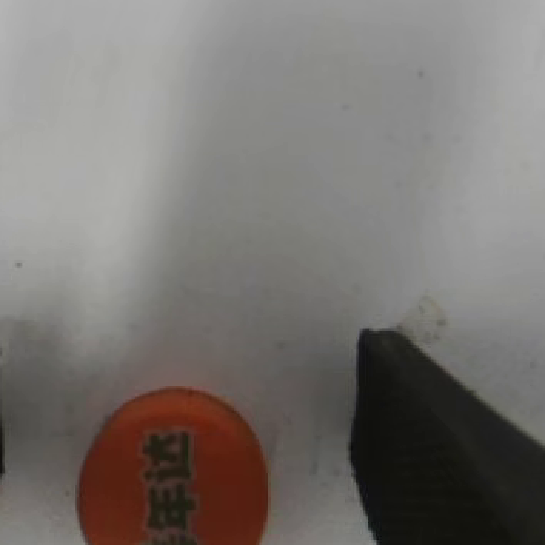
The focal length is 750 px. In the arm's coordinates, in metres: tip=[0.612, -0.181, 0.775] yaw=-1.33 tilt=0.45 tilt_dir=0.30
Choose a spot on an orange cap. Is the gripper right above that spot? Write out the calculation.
Orange cap: pixel (173, 513)
Where the gripper would land: (181, 393)
Gap right in the image ~ -0.002 m
Gap up in the image ~ -0.016 m
Image right, in the arm's axes = (cos(yaw), sin(yaw)) = (cos(-1.33), sin(-1.33)) = (0.238, -0.971)
Image up, in the arm's axes = (-sin(yaw), cos(yaw)) = (0.971, 0.238)
Move = gap right * image right + gap up * image up = -0.002 * (0.238, -0.971) + (-0.016) * (0.971, 0.238) = (-0.016, -0.002) m
New position = tip + move = (0.612, -0.181) + (-0.016, -0.002) = (0.596, -0.183) m
Length of the move = sqrt((-0.016)**2 + (-0.002)**2) = 0.016 m
Lined up (within 0.02 m)? 0.016 < 0.02, so yes
